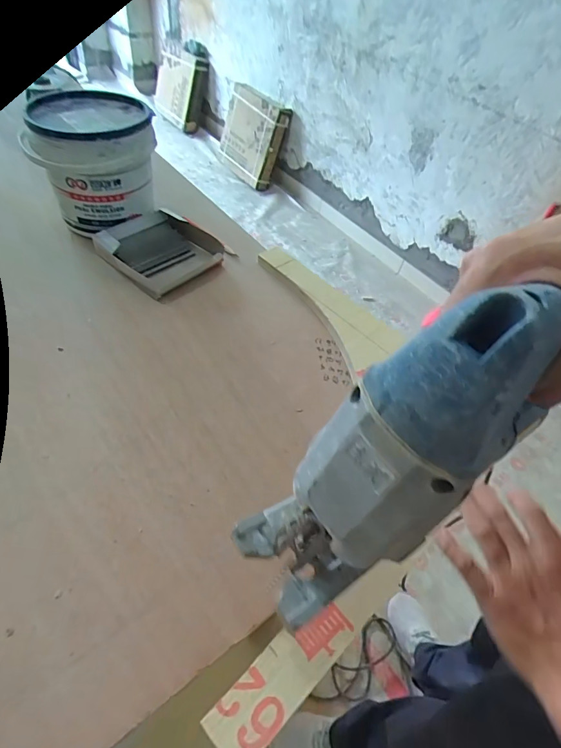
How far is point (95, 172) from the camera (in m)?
0.537
